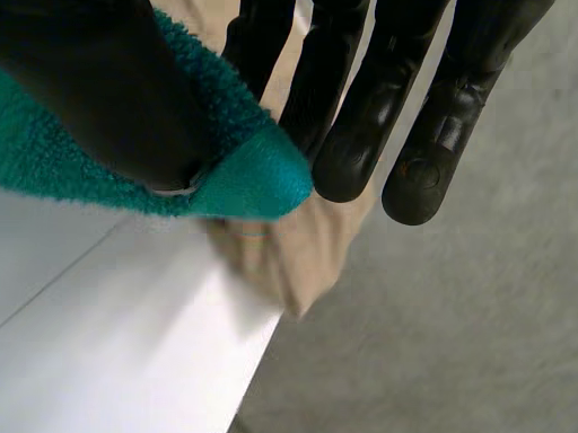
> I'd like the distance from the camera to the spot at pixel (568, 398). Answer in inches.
about 31.6 in
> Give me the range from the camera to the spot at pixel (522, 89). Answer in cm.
about 57.6 cm
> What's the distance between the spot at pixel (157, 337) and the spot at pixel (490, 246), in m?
about 0.606 m
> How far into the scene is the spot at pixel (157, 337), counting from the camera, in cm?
about 22.9 cm
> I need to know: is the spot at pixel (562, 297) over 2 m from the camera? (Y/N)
N
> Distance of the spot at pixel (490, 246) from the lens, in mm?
about 700 mm
